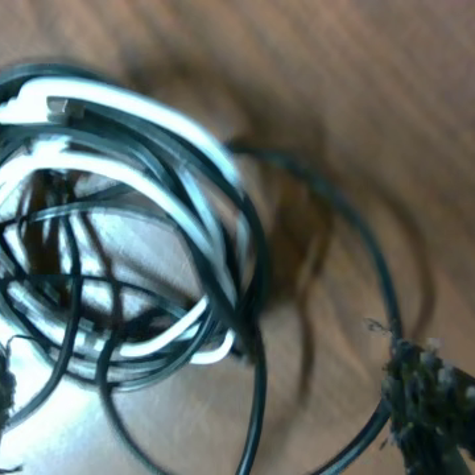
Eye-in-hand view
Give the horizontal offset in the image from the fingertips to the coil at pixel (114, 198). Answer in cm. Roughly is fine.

left: 3

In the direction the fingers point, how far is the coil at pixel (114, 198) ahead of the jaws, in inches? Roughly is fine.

4

